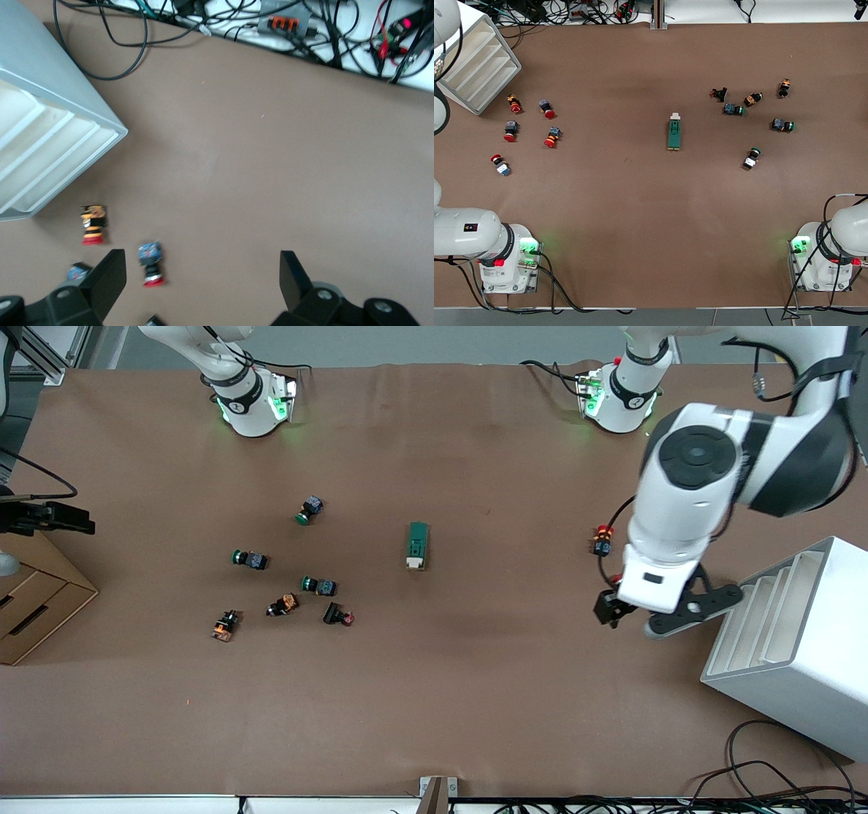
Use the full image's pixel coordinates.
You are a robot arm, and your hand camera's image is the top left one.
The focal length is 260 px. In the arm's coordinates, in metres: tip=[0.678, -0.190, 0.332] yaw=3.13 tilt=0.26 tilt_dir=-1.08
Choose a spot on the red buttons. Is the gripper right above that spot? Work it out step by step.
Red buttons: at (151, 261)
Going straight down, the gripper lands at: (237, 222)
Gap right in the picture ≈ -0.160 m
Gap up in the picture ≈ -0.068 m
Picture right, in the arm's axes = (cos(yaw), sin(yaw)) = (cos(3.13), sin(3.13)) = (-1.000, 0.012)
Picture up, in the arm's axes = (-sin(yaw), cos(yaw)) = (-0.012, -1.000)
Move = gap right × picture right + gap up × picture up = -0.160 × (-1.000, 0.012) + (-0.068) × (-0.012, -1.000) = (0.161, 0.066) m
New position = tip + move = (0.678, -0.190) + (0.161, 0.066) = (0.839, -0.124) m
Distance to move = √(0.161² + 0.066²) = 0.174 m
Lined up (within 0.02 m)? 0.174 ≥ 0.02, so no
